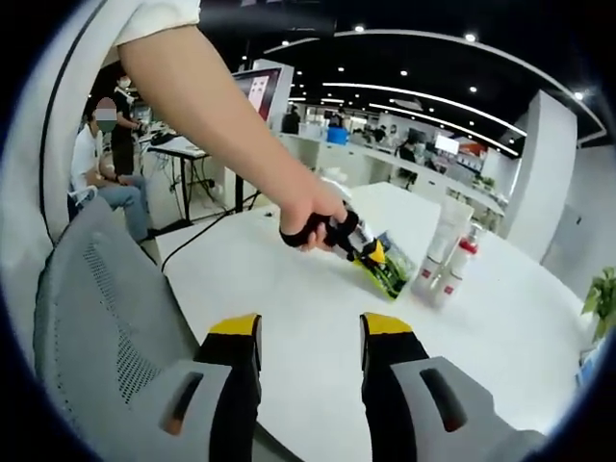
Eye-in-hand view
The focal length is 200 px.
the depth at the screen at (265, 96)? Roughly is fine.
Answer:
about 51 cm
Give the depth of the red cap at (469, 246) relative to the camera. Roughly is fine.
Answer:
about 26 cm
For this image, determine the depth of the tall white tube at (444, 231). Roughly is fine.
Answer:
about 30 cm
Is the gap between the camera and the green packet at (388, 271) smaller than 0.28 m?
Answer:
no
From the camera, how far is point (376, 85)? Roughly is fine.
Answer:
about 408 cm
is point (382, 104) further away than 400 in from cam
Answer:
no
